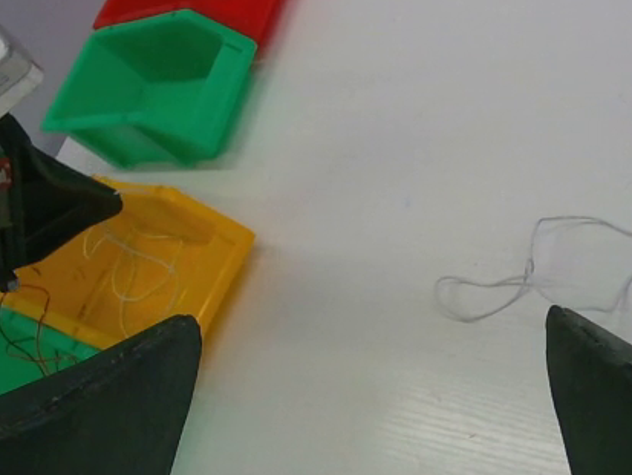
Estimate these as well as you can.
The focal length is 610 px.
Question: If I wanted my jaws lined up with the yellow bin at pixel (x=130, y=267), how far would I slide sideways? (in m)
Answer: left by 0.22 metres

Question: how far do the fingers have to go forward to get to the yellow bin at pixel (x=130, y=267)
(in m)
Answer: 0.25 metres

